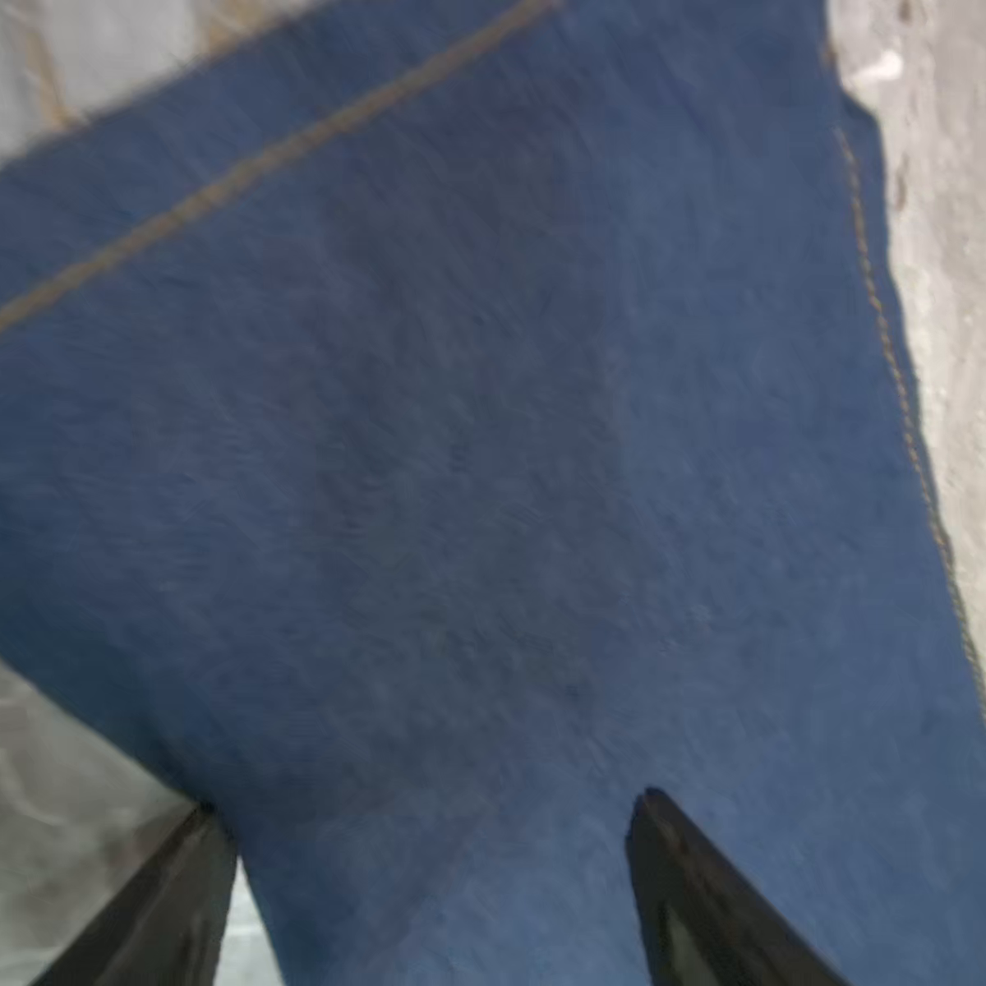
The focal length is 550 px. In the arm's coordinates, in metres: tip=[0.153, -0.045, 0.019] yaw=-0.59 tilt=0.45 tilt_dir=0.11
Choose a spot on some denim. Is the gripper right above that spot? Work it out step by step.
Denim: pixel (433, 501)
Where the gripper would land: (403, 783)
Gap right in the picture: about 0.006 m
Gap up in the picture: about 0.050 m
Picture right, in the arm's axes = (cos(yaw), sin(yaw)) = (cos(-0.59), sin(-0.59)) = (0.831, -0.556)
Picture up, in the arm's axes = (-sin(yaw), cos(yaw)) = (0.556, 0.831)
Move = gap right * picture right + gap up * picture up = 0.006 * (0.831, -0.556) + 0.050 * (0.556, 0.831) = (0.033, 0.038) m
Goal = tip + move = (0.153, -0.045) + (0.033, 0.038) = (0.186, -0.007) m
Distance to move = sqrt(0.033^2 + 0.038^2) = 0.050 m
Lined up (within 0.02 m)? 0.050 >= 0.02, so no
